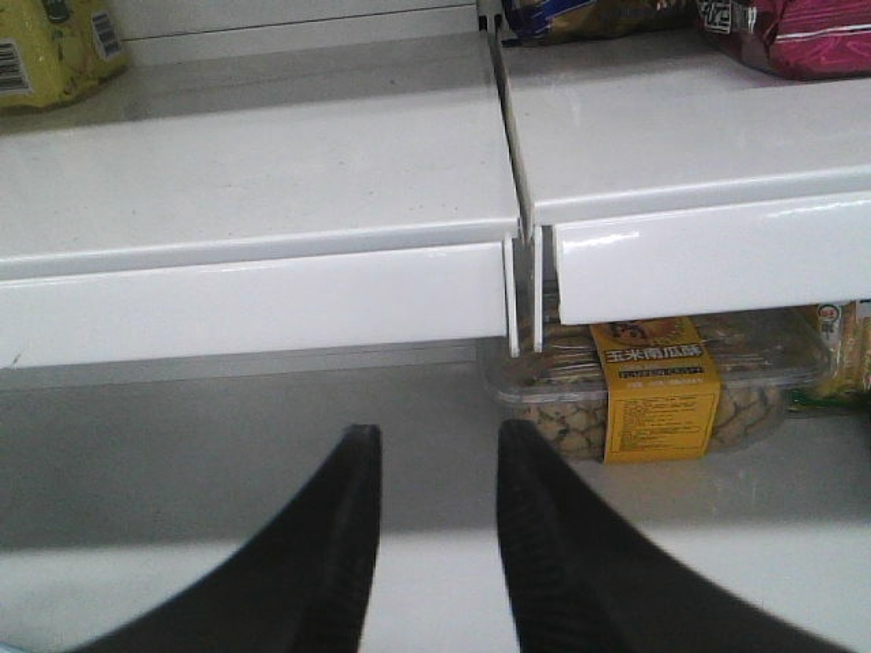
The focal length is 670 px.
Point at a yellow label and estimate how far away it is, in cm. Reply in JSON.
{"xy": [660, 373], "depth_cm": 45.3}
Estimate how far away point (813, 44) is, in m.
0.246
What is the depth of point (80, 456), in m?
0.602
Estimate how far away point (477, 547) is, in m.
0.466
